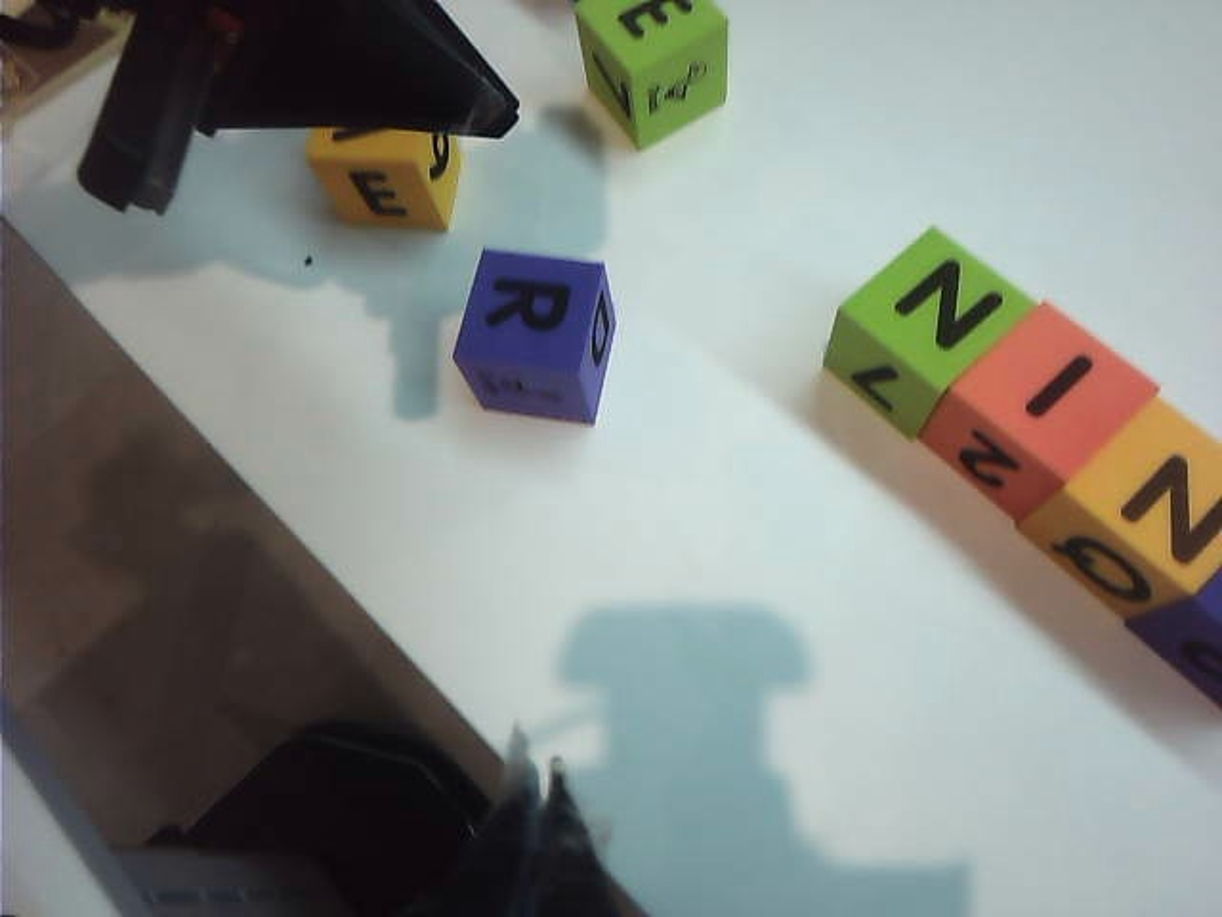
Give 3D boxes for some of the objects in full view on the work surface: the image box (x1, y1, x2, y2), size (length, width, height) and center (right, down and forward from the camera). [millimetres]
- red letter block: [920, 304, 1157, 520], [54, 49, 50], [156, -14, 327] mm
- green letter block: [825, 227, 1035, 437], [55, 48, 50], [121, -46, 343] mm
- purple letter block: [454, 250, 615, 424], [54, 53, 49], [-27, -46, 361] mm

